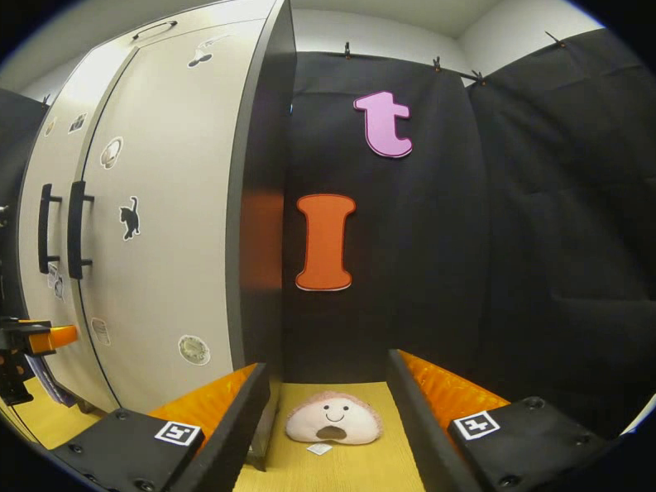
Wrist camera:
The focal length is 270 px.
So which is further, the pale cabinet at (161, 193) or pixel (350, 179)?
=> pixel (350, 179)
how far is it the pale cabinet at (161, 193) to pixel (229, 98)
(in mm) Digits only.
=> 163
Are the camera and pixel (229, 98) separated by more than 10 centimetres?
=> Yes
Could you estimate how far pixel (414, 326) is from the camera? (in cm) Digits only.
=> 81.0
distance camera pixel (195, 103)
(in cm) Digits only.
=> 27.1
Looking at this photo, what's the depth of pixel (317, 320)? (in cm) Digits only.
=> 78.7
